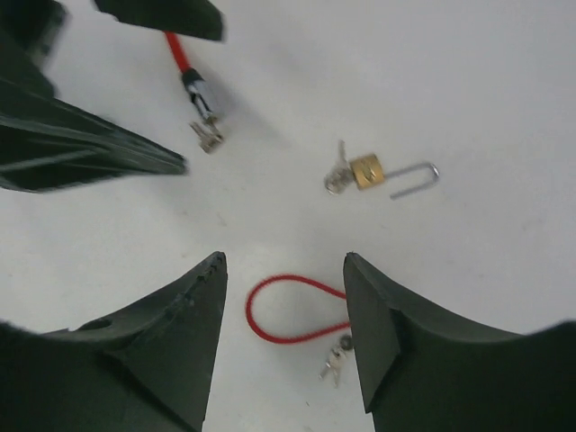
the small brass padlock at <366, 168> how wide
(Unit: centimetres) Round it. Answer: ~3 centimeters
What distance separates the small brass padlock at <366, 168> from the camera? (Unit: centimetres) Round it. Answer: ~34 centimeters
